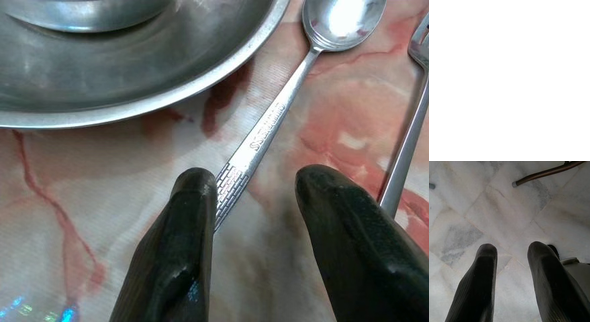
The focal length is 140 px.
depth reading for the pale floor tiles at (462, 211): 68.9 cm.
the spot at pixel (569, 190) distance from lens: 63.9 cm.
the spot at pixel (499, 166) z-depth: 66.3 cm.
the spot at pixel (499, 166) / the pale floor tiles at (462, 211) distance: 28.7 cm.
